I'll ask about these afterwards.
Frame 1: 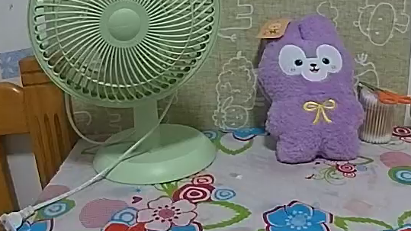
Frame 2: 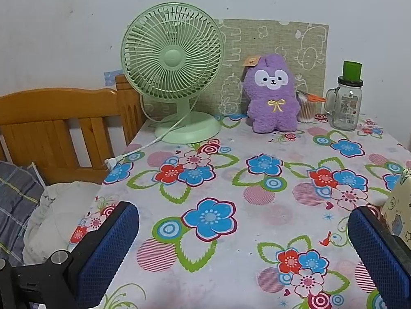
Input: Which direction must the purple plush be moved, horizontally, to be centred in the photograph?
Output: left
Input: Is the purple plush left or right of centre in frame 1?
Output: right
